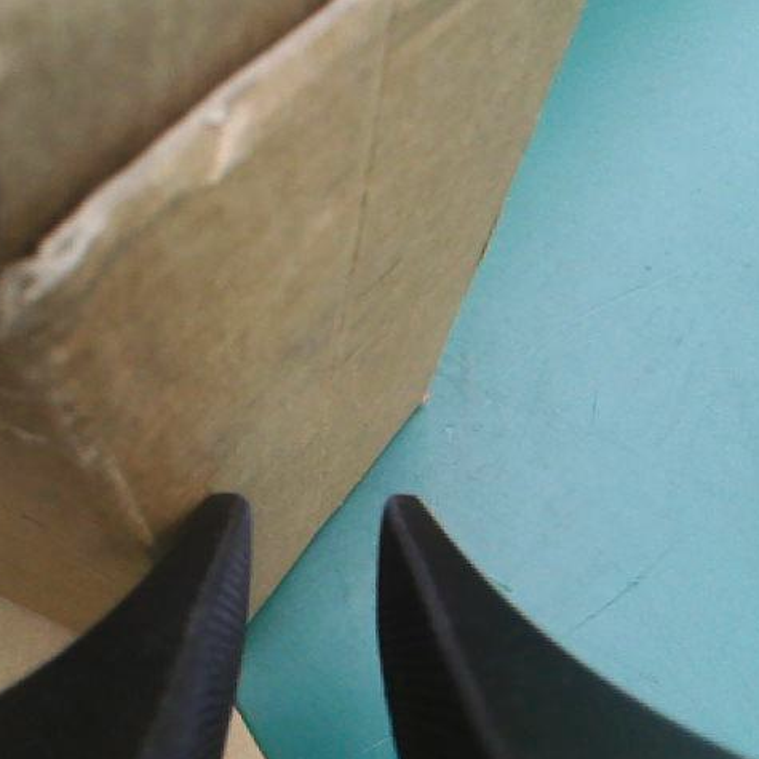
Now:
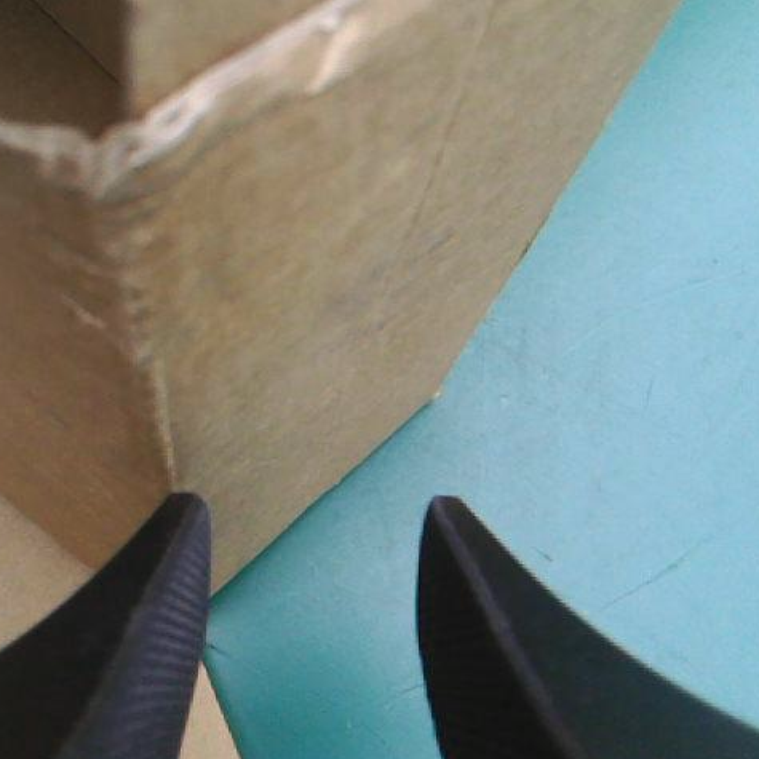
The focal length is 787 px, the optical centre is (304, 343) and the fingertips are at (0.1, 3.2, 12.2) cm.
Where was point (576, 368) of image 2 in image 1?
[518, 389]
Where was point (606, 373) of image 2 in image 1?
[550, 391]
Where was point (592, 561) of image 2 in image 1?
[550, 587]
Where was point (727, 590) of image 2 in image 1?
[691, 603]
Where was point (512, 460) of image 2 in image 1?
[462, 491]
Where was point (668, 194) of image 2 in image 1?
[595, 204]
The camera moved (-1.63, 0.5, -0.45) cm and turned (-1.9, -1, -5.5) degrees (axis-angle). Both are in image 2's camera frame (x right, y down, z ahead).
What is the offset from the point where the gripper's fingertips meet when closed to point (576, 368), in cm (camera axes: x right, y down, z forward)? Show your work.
In image 1: (518, 389)
Lens distortion: small
With the camera's turn undone = (518, 389) rotated by (1.9, 1, 5.5) degrees = (528, 384)
Parallax in x = 528 - 576 = -48 px
Pixels from centre = 528 - 304 = 224 px
Depth = (focal length * move right - pixels from centre * move ahead) / parallax = (787 * (-1.63) - 224 * (-0.45)) / (-48) = (-1282.81 - (-100.8)) / (-48) = -1182.01 / (-48) = 24.6 cm
Right of the camera = (x - centre x) * depth / focal length = (576 - 304) * 24.6 / 787 = 8.5 cm
Down from the camera = (y - centre y) * depth / focal length = (368 - 343) * 24.6 / 787 = 0.8 cm
From the fingertips = (right, down, depth) - fingertips = (8.5, 0.8, 24.6) - (0.1, 3.2, 12.2) = (8.4, -2.4, 12.4) cm
Between the fingers? no
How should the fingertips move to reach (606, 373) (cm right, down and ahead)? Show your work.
In image 1: (550, 391)
Lens distortion: small
With the camera's turn undone = (550, 391) rotated by (1.9, 1, 5.5) degrees = (560, 389)
Parallax in x = 560 - 606 = -46 px
Pixels from centre = 560 - 304 = 256 px
Depth = (focal length * move right - pixels from centre * move ahead) / parallax = (787 * (-1.63) - 256 * (-0.45)) / (-46) = (-1282.81 - (-115.2)) / (-46) = -1167.61 / (-46) = 25.4 cm
Right of the camera = (x - centre x) * depth / focal length = (606 - 304) * 25.4 / 787 = 9.7 cm
Down from the camera = (y - centre y) * depth / focal length = (373 - 343) * 25.4 / 787 = 1.0 cm
From the fingertips = (right, down, depth) - fingertips = (9.7, 1.0, 25.4) - (0.1, 3.2, 12.2) = (9.6, -2.2, 13.2) cm
Between the fingers? no
